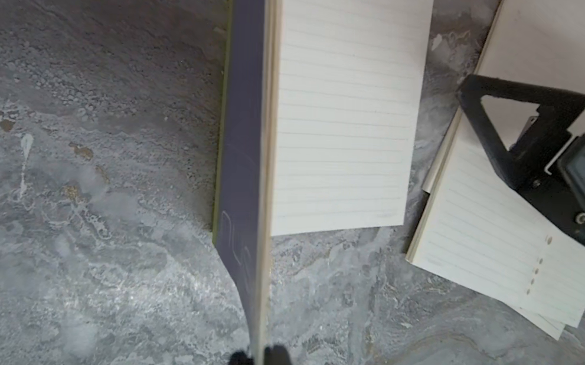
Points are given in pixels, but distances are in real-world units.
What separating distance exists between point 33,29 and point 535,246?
428mm

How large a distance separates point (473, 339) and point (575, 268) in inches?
5.89

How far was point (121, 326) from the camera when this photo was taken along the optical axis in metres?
0.213

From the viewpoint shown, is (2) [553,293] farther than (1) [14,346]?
Yes

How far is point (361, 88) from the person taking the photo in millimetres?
260

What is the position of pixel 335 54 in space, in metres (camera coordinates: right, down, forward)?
(0.025, -0.075, 0.243)

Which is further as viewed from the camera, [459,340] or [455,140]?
[459,340]

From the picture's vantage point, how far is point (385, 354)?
32.9 cm

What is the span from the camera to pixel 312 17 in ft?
0.751

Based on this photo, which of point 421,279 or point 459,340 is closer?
point 421,279

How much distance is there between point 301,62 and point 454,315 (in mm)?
253

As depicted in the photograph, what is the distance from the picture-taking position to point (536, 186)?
26.2 cm

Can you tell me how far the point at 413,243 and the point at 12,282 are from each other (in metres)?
0.258

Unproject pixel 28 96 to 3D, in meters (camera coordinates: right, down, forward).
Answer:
(-0.119, -0.036, 0.166)

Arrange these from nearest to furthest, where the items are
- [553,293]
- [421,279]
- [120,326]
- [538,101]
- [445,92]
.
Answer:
[120,326] → [538,101] → [445,92] → [421,279] → [553,293]

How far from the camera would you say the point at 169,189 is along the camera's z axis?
8.24 inches

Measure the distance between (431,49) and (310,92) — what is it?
10.6 cm

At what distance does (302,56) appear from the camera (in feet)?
0.759

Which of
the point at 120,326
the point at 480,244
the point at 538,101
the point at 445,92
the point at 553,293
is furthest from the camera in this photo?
the point at 553,293

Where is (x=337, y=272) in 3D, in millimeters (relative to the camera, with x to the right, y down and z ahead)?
(29, 57, 285)

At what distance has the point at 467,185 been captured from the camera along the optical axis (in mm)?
329

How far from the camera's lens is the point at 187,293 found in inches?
9.03

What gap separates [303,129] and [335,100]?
0.093 feet
